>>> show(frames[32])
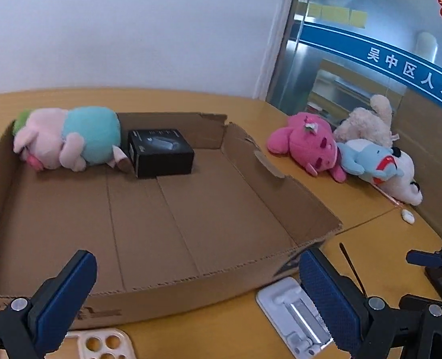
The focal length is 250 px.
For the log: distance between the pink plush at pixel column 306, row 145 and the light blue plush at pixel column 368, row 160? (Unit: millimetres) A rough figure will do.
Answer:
177
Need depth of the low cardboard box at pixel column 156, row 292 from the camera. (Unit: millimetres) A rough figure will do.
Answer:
168
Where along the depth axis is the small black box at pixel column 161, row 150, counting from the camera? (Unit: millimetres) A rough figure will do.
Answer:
393
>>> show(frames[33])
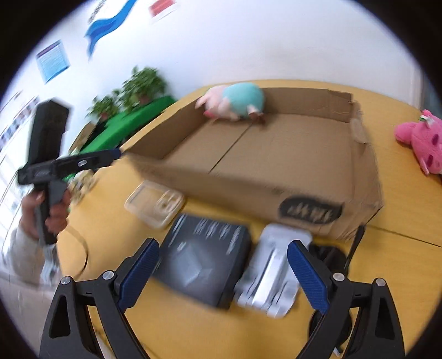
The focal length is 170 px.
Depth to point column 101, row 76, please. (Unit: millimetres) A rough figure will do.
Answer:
1331
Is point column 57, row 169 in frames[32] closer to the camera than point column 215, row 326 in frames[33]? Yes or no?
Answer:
no
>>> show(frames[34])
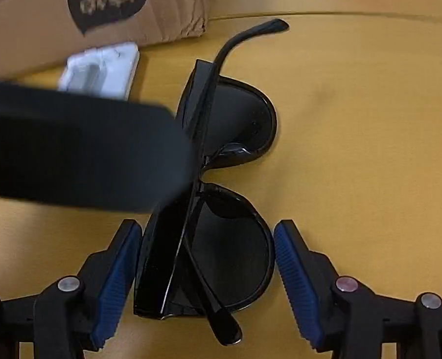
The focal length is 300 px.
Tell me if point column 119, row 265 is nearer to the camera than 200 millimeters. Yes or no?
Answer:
yes
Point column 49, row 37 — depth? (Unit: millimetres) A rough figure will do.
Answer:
189
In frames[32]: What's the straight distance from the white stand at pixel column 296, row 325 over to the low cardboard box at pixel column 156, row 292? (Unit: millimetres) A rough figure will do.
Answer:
172
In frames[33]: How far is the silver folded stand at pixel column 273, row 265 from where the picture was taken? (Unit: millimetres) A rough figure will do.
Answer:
170
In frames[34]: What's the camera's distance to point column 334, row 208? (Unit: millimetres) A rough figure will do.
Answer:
134
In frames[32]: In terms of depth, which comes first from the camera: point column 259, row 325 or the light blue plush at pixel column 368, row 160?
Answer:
point column 259, row 325
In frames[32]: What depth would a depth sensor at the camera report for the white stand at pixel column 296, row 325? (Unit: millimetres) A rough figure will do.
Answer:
236
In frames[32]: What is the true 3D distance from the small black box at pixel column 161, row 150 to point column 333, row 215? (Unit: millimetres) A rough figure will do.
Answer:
282
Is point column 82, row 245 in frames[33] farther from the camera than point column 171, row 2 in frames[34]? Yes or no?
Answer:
yes
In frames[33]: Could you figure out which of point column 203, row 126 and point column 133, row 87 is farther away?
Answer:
point column 133, row 87
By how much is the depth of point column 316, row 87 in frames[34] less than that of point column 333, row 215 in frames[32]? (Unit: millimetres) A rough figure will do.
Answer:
138
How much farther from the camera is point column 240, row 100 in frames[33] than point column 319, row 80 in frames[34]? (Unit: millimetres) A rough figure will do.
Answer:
198
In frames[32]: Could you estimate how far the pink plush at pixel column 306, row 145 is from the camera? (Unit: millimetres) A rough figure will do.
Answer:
565
